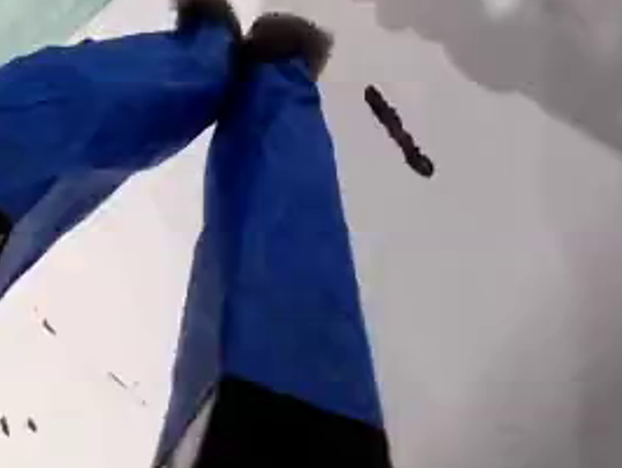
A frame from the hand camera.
- Would you say the spot at pixel 127,422 or the spot at pixel 517,169 is farther from the camera?
- That would be the spot at pixel 127,422.
- How far does the spot at pixel 372,108 lie from the point of view of this shot?
- It's 18.9 cm away.
- Which one's nearer, the spot at pixel 473,340 or the spot at pixel 90,312?
- The spot at pixel 473,340 is nearer the lens.
- Say whether the spot at pixel 620,80 is located less than 31 cm from the camera that shot this.
- yes
